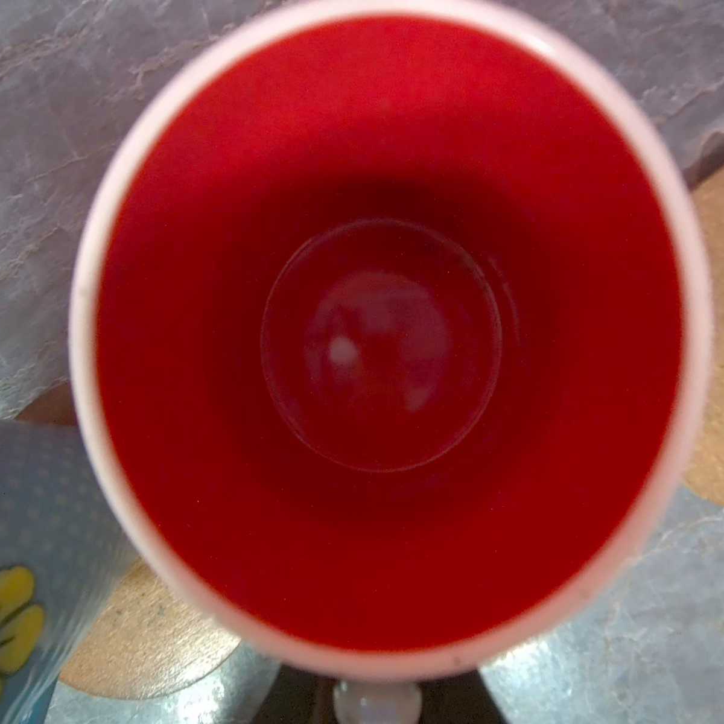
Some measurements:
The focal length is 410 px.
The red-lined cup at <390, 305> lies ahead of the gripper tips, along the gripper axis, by 5.8 cm.
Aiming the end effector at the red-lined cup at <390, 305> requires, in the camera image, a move up.
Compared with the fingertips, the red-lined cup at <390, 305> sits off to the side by 0.6 cm right.
